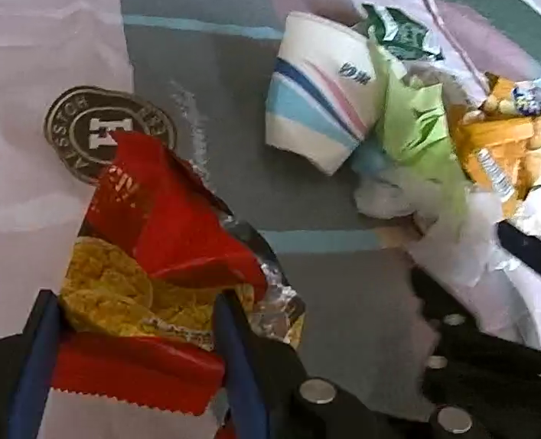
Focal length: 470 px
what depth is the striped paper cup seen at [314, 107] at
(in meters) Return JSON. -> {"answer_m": 0.283}
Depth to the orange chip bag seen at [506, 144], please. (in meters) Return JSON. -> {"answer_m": 0.330}
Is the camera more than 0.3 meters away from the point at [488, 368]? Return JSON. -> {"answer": false}
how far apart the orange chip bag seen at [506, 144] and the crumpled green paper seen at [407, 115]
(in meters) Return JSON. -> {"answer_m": 0.115}
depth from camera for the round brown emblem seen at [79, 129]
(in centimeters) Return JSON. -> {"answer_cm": 26.4}
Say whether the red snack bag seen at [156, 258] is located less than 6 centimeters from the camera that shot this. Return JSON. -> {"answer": false}
